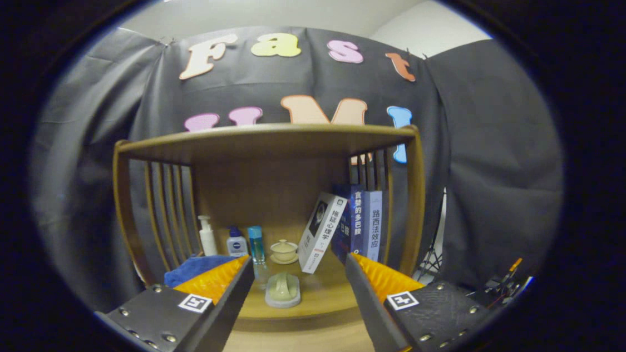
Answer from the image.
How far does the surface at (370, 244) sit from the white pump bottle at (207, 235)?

46.4 cm.

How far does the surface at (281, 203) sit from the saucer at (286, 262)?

22.0 cm.

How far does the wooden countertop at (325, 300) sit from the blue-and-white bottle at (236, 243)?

32.3 cm.

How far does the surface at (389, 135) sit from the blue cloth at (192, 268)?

54.3 cm.

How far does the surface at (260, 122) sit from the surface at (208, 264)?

55.9 cm.

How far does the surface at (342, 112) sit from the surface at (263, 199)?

49.5 cm.

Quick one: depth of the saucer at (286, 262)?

46.4 cm.

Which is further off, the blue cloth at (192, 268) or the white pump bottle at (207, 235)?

The white pump bottle.

